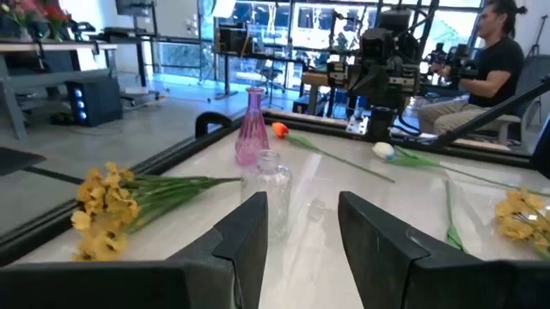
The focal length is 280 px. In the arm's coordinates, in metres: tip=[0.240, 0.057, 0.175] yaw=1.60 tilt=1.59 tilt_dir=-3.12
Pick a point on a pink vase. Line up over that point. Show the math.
Pink vase: at (253, 142)
Spot straight below the gripper: below the picture
Offset right in the picture ≈ -0.049 m
Offset up in the picture ≈ 0.418 m
Picture right, in the arm's axes = (cos(yaw), sin(yaw)) = (cos(1.60), sin(1.60)) = (-0.029, 1.000)
Picture up, in the arm's axes = (-sin(yaw), cos(yaw)) = (-1.000, -0.029)
Move = offset right * picture right + offset up * picture up = -0.049 * (-0.029, 1.000) + 0.418 * (-1.000, -0.029) = (-0.417, -0.061) m
Target = tip + move = (0.240, 0.057) + (-0.417, -0.061) = (-0.177, -0.004) m
Distance to move = sqrt((-0.417)^2 + (-0.061)^2) = 0.421 m
Already lined up (within 0.02 m)? 0.421 >= 0.02, so no
